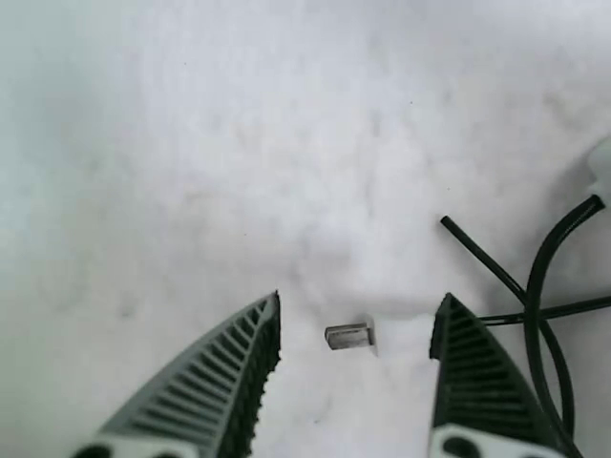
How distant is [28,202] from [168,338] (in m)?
0.081

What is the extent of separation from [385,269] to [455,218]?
0.106ft

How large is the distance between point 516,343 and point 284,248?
90mm

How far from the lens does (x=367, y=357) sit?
15.9 centimetres

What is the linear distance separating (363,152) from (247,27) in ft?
0.228

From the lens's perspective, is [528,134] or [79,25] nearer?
[528,134]

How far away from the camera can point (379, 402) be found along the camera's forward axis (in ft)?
0.517

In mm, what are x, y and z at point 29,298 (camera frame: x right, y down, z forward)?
(-111, 27, 174)

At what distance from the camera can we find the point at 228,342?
0.340 ft

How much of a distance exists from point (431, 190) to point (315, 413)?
0.094 m

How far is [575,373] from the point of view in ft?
0.500

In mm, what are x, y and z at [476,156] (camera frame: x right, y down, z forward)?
(64, -28, 162)

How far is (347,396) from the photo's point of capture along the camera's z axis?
0.159 m

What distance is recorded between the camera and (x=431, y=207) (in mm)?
162

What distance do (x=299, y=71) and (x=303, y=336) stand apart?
103 mm

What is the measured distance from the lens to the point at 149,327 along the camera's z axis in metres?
0.168

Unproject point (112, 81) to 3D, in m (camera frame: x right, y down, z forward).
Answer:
(-0.080, -0.061, 0.178)

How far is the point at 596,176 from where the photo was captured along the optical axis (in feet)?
0.516

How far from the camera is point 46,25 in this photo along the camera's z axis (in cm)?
18.3
